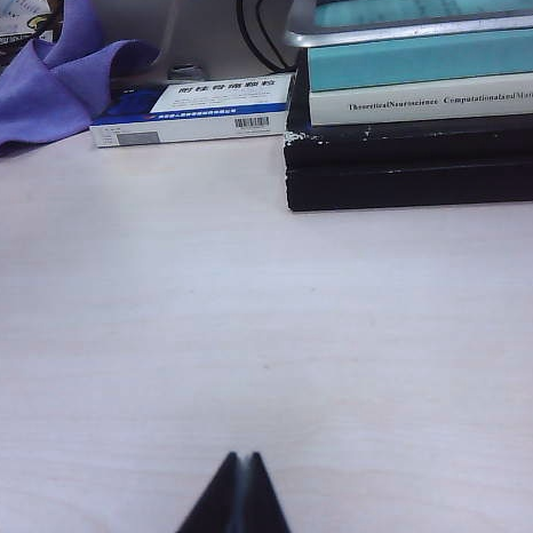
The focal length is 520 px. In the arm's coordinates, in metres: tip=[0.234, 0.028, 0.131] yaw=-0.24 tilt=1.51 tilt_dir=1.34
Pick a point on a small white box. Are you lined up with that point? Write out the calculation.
Small white box: at (199, 111)
Going straight down, the gripper lands: below the picture
Offset right in the picture ≈ -0.095 m
Offset up in the picture ≈ 0.414 m
Picture right, in the arm's axes = (cos(yaw), sin(yaw)) = (cos(-0.24), sin(-0.24)) = (0.971, -0.238)
Picture up, in the arm's axes = (-sin(yaw), cos(yaw)) = (0.238, 0.971)
Move = offset right · picture right + offset up · picture up = -0.095 · (0.971, -0.238) + 0.414 · (0.238, 0.971) = (0.006, 0.425) m
Goal = tip + move = (0.234, 0.028) + (0.006, 0.425) = (0.240, 0.453) m
Distance to move = √(0.006² + 0.425²) = 0.425 m
Lined up (within 0.02 m)? 0.425 ≥ 0.02, so no
